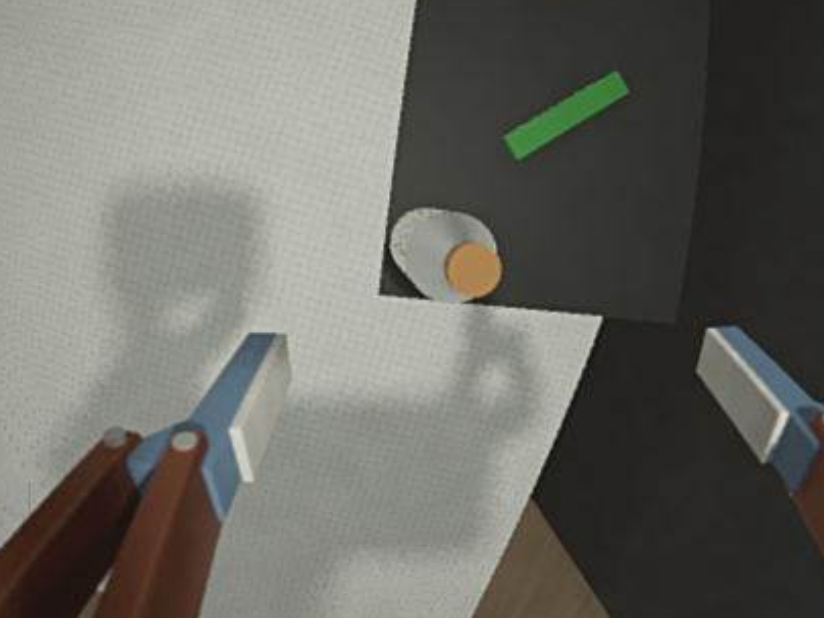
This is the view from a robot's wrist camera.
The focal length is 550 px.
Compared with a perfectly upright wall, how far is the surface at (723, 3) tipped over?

~0°

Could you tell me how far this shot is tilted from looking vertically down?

~14°

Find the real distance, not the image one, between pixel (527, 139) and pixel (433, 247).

~0.201 m

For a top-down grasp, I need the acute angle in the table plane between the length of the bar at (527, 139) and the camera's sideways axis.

~33°

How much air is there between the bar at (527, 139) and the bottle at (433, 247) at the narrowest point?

~0.082 m

